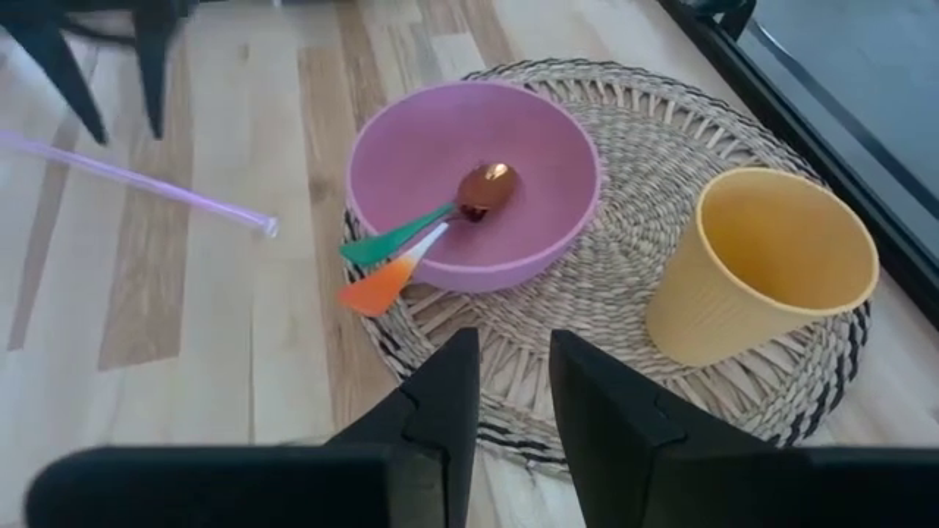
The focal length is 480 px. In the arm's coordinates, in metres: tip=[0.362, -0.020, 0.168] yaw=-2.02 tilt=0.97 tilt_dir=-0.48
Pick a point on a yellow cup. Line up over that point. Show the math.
Yellow cup: at (771, 269)
Going straight down, the gripper lands at: (477, 487)
Gap right in the picture: about 0.159 m
Gap up in the picture: about 0.100 m
Picture right, in the arm's axes = (cos(yaw), sin(yaw)) = (cos(-2.02), sin(-2.02)) = (-0.434, -0.901)
Picture up, in the arm's axes = (-sin(yaw), cos(yaw)) = (0.901, -0.434)
Move = gap right * picture right + gap up * picture up = 0.159 * (-0.434, -0.901) + 0.100 * (0.901, -0.434) = (0.021, -0.187) m
New position = tip + move = (0.362, -0.020) + (0.021, -0.187) = (0.383, -0.207) m
Distance to move = sqrt(0.021^2 + (-0.187)^2) = 0.188 m
Lined up before moving (within 0.02 m)? 0.188 >= 0.02, so no
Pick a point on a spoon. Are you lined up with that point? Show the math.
Spoon: at (370, 295)
Going straight down, the gripper lands at: (477, 487)
Gap right in the picture: about -0.051 m
Gap up in the picture: about 0.058 m
Picture right, in the arm's axes = (cos(yaw), sin(yaw)) = (cos(-2.02), sin(-2.02)) = (-0.434, -0.901)
Picture up, in the arm's axes = (-sin(yaw), cos(yaw)) = (0.901, -0.434)
Move = gap right * picture right + gap up * picture up = -0.051 * (-0.434, -0.901) + 0.058 * (0.901, -0.434) = (0.074, 0.021) m
New position = tip + move = (0.362, -0.020) + (0.074, 0.021) = (0.436, 0.001) m
Distance to move = sqrt(0.074^2 + 0.021^2) = 0.077 m
Lined up (within 0.02 m)? 0.077 >= 0.02, so no
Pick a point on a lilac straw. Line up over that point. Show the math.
Lilac straw: at (236, 213)
Going straight down, the gripper lands at: (477, 487)
Gap right in the picture: about -0.179 m
Gap up in the picture: about 0.187 m
Picture right, in the arm's axes = (cos(yaw), sin(yaw)) = (cos(-2.02), sin(-2.02)) = (-0.434, -0.901)
Picture up, in the arm's axes = (-sin(yaw), cos(yaw)) = (0.901, -0.434)
Move = gap right * picture right + gap up * picture up = -0.179 * (-0.434, -0.901) + 0.187 * (0.901, -0.434) = (0.246, 0.080) m
New position = tip + move = (0.362, -0.020) + (0.246, 0.080) = (0.608, 0.060) m
Distance to move = sqrt(0.246^2 + 0.080^2) = 0.259 m
Lined up before moving (within 0.02 m)? 0.259 >= 0.02, so no
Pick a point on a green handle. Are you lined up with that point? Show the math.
Green handle: at (367, 251)
Going straight down, the gripper lands at: (477, 487)
Gap right in the picture: about -0.059 m
Gap up in the picture: about 0.096 m
Picture right, in the arm's axes = (cos(yaw), sin(yaw)) = (cos(-2.02), sin(-2.02)) = (-0.434, -0.901)
Picture up, in the arm's axes = (-sin(yaw), cos(yaw)) = (0.901, -0.434)
Move = gap right * picture right + gap up * picture up = -0.059 * (-0.434, -0.901) + 0.096 * (0.901, -0.434) = (0.112, 0.011) m
New position = tip + move = (0.362, -0.020) + (0.112, 0.011) = (0.474, -0.009) m
Distance to move = sqrt(0.112^2 + 0.011^2) = 0.113 m
Lined up (within 0.02 m)? 0.113 >= 0.02, so no
